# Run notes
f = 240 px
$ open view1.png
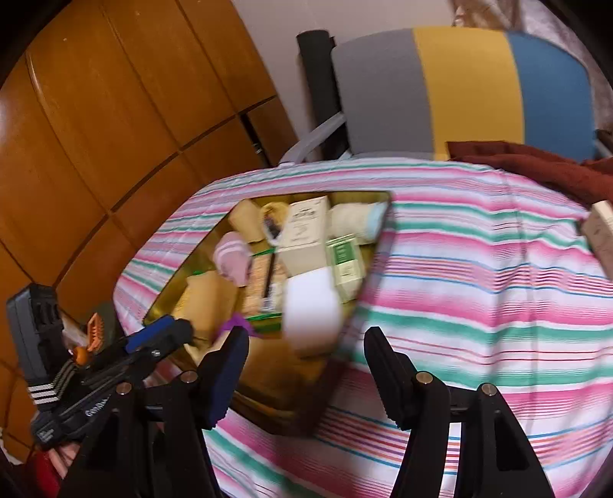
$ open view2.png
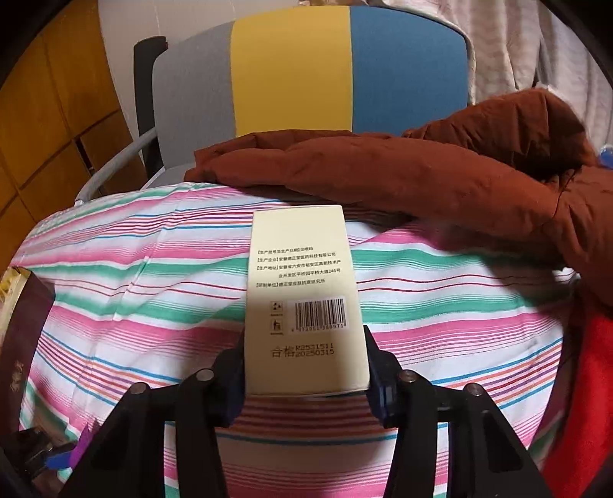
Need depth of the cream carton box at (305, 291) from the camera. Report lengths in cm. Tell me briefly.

I'd say 10.2 cm.

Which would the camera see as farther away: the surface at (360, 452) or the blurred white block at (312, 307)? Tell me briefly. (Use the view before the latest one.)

The blurred white block at (312, 307).

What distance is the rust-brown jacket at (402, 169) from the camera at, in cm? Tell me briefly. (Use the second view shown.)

14.0 cm from the camera.

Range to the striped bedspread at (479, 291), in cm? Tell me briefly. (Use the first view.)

About 18.9 cm.

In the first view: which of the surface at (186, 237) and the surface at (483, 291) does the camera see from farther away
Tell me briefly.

Farther: the surface at (186, 237)

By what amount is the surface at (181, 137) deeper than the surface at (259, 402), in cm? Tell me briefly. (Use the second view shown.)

Estimated 57.9 cm.

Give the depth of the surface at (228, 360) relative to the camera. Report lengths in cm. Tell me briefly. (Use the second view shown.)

Somewhere near 8.6 cm.

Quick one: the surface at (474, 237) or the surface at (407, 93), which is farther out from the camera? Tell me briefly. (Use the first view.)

That's the surface at (407, 93).

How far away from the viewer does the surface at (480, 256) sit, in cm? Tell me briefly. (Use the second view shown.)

The depth is 17.0 cm.

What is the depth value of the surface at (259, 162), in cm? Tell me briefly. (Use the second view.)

21.2 cm from the camera.

